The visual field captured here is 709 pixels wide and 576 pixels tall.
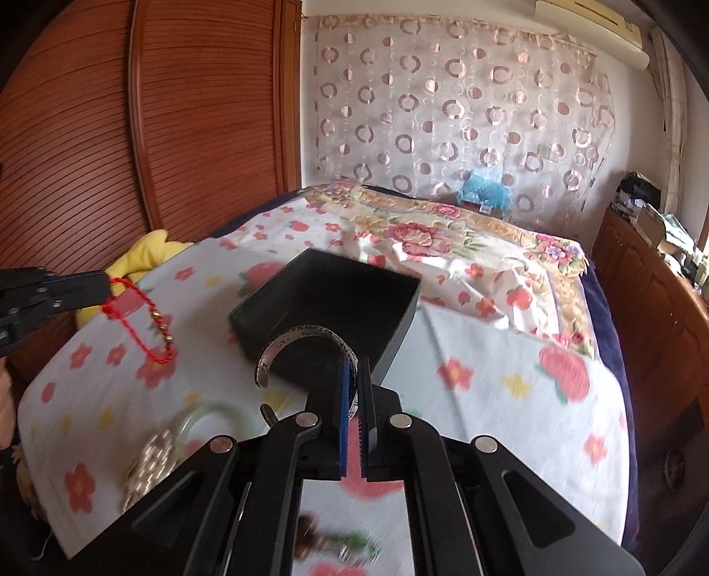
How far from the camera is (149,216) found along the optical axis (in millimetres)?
681

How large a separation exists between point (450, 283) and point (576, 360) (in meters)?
0.49

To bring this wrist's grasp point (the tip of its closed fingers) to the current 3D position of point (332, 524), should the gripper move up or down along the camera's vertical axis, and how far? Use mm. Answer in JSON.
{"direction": "down", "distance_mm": 114}

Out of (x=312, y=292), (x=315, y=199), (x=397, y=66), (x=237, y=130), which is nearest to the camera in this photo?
(x=312, y=292)

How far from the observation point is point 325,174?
2137 mm

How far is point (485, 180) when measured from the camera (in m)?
1.66

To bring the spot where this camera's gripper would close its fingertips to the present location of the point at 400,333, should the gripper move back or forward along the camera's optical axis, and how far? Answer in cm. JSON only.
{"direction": "forward", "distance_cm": 10.1}

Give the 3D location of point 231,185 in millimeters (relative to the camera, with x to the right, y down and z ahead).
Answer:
(-502, -468, 980)

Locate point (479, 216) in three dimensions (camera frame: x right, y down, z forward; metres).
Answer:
(0.608, -0.401, 1.175)

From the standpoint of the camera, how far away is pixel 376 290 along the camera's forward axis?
0.895 ft

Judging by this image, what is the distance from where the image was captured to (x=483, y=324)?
0.939 ft

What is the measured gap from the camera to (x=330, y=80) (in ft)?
5.27

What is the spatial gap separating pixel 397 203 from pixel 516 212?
1045 millimetres

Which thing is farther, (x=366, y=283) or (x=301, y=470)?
(x=366, y=283)

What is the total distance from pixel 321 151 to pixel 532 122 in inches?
65.17

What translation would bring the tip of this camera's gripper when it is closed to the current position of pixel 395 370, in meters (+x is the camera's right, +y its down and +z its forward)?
(0.037, 0.028, 0.112)

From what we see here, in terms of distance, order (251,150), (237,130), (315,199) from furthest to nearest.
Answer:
1. (315,199)
2. (251,150)
3. (237,130)

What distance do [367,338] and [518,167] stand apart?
6.315 feet

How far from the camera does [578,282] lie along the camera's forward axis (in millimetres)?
830

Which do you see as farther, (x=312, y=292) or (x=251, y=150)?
(x=251, y=150)

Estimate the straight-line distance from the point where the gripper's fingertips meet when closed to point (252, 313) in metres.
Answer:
0.14

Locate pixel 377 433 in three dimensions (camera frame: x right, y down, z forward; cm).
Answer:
(0.7, 4.1, 7.6)

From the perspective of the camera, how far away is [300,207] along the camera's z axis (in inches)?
43.60

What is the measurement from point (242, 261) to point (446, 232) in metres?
0.93

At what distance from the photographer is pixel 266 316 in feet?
0.83

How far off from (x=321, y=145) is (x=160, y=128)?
5.323 ft
